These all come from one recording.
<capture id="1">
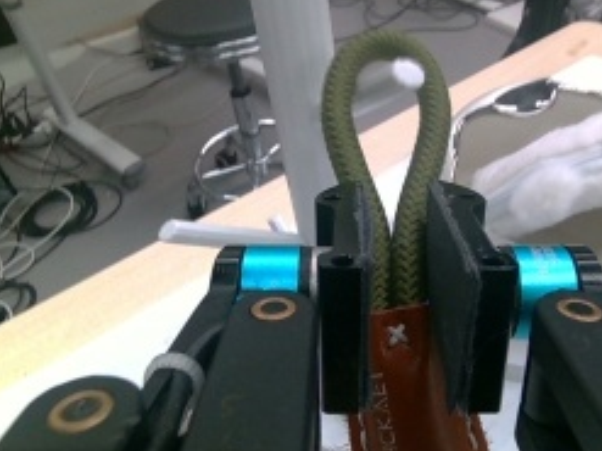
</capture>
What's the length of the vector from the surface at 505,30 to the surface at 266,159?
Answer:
About 4.0 feet apart.
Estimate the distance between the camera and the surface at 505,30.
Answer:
The surface at 505,30 sits about 6.3 feet away.
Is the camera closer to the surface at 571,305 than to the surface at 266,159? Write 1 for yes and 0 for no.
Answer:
1
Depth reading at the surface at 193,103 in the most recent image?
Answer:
The camera is 5.9 feet from the surface at 193,103 in the most recent image.
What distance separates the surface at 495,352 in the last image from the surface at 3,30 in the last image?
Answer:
Looks like 8.6 feet.
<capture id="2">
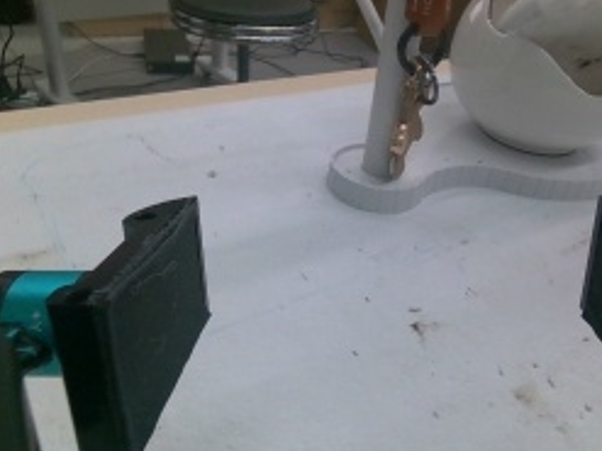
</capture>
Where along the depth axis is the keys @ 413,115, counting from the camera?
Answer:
Roughly 1.0 feet from the viewpoint.
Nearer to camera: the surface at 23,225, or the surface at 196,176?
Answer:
The surface at 23,225 is nearer.
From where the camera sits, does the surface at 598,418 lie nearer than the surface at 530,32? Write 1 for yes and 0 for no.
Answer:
1
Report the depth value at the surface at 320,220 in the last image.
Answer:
About 1.0 feet.
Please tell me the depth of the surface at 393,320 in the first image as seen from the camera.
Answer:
Somewhere near 0.3 feet.
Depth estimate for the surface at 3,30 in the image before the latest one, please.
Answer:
Around 7.4 feet.
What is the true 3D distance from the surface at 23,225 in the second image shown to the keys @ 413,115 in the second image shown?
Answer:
Somewhere around 0.7 feet.
